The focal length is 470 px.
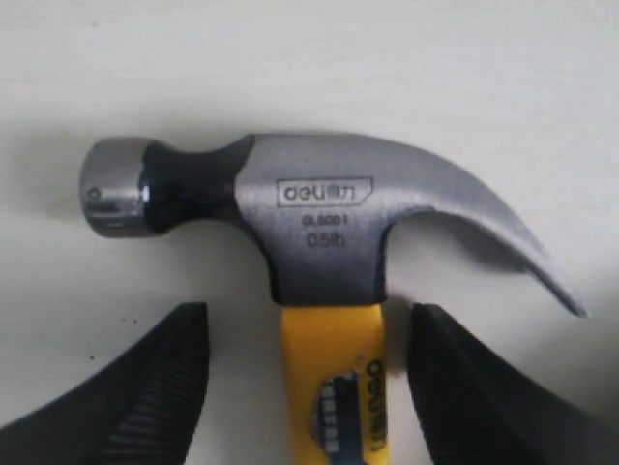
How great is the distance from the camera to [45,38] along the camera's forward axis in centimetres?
11.7

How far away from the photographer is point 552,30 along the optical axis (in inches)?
4.45

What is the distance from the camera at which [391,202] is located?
0.09 m

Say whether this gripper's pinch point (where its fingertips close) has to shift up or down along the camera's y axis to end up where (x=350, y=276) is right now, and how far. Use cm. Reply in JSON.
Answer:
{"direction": "up", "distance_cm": 1.8}

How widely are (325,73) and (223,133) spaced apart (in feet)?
0.10

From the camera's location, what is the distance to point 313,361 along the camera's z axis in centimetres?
10.3

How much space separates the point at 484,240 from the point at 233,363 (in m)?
0.07

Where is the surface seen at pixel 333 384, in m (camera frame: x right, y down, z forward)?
(0.006, 0.038, 0.104)

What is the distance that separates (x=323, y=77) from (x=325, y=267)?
0.05 meters

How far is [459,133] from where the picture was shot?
11.7 cm

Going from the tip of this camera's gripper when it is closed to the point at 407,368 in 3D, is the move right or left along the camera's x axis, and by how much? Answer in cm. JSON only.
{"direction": "right", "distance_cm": 2.3}

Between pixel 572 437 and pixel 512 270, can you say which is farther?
pixel 512 270

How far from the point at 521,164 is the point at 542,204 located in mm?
11

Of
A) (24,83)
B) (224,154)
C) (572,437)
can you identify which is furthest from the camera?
(24,83)

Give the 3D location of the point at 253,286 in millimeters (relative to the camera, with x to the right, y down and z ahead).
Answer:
(-14, 20, 124)

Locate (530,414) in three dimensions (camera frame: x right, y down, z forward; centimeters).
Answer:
(3.3, 3.0, 7.2)

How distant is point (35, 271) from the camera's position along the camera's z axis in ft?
0.41

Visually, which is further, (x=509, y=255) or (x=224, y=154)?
(x=509, y=255)

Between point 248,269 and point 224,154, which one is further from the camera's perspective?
point 248,269

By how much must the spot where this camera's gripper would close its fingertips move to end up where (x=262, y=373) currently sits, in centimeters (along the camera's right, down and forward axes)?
(-1.4, 1.1, 0.7)

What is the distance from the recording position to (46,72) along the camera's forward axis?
0.12 metres

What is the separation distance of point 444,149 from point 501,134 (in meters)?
0.01

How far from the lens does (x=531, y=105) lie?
115 millimetres

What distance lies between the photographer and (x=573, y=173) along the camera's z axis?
0.12 m

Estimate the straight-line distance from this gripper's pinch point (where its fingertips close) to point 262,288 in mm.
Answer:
18

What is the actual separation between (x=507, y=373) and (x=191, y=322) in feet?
0.21

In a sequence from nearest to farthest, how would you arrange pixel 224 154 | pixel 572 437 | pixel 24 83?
pixel 572 437
pixel 224 154
pixel 24 83
